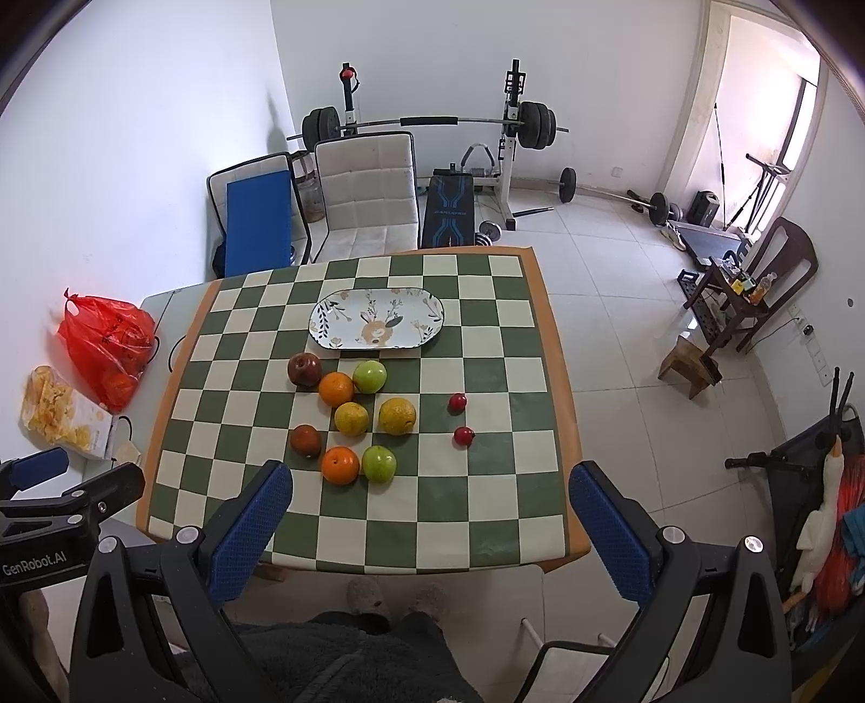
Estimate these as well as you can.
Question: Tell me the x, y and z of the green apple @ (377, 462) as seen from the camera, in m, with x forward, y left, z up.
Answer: 0.492, 0.080, -0.146

